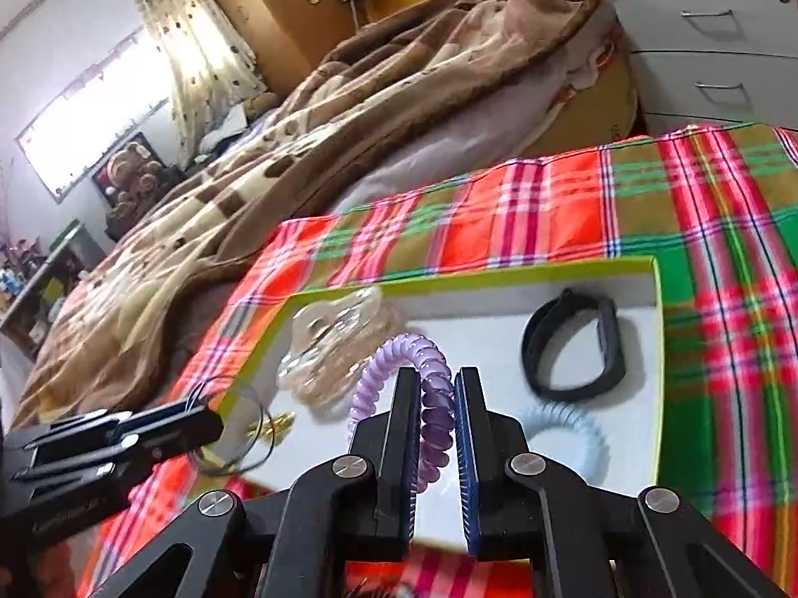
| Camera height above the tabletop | 19 cm |
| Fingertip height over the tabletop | 9 cm |
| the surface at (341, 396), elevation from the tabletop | 0 cm |
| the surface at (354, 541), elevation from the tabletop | 13 cm |
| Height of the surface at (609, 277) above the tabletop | 2 cm |
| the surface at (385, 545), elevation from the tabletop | 13 cm |
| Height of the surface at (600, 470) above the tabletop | 0 cm |
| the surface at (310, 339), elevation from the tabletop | 3 cm |
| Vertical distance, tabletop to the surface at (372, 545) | 13 cm |
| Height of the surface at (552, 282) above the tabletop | 2 cm |
